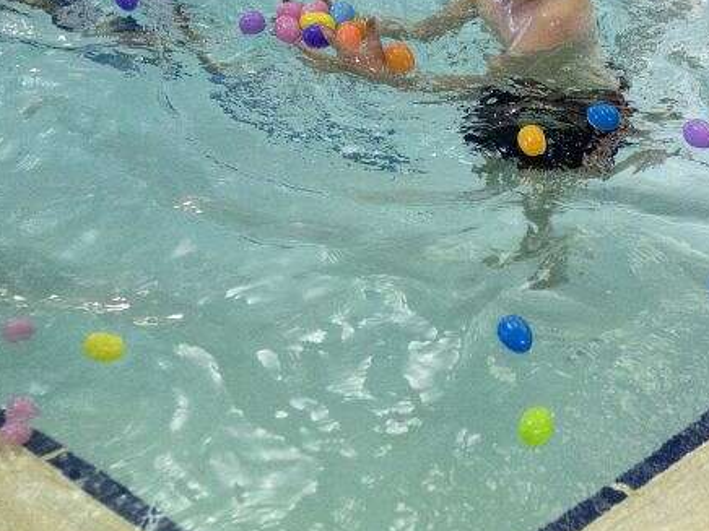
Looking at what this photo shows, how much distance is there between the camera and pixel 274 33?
15.6ft

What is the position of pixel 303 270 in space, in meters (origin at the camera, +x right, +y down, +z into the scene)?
(-0.11, 0.01, 3.85)

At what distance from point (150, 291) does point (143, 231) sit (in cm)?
28

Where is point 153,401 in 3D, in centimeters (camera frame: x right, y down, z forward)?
(-40, 27, 343)

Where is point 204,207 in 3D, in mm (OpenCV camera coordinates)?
(-362, -145, 4123)

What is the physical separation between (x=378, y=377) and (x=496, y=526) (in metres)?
0.56

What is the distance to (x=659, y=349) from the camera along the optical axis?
11.4 feet

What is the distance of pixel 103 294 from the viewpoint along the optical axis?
3804 millimetres

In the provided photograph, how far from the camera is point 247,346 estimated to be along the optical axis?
3607 mm

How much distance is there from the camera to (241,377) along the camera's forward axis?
3.51 meters

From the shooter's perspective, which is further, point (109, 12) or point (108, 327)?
point (109, 12)

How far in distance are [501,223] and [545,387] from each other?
69 centimetres

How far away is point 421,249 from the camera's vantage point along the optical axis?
3878mm

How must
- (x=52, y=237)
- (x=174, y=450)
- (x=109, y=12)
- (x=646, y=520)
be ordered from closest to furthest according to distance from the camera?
(x=646, y=520)
(x=174, y=450)
(x=52, y=237)
(x=109, y=12)

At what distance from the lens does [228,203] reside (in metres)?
4.13

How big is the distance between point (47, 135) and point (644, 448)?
201cm

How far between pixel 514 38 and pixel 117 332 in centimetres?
128

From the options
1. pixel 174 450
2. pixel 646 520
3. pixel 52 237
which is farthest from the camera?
pixel 52 237

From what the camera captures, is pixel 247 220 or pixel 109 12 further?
pixel 109 12

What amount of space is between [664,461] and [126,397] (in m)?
1.14

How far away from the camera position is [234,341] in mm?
3626

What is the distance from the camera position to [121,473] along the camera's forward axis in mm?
3218

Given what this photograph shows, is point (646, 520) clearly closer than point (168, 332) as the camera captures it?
Yes
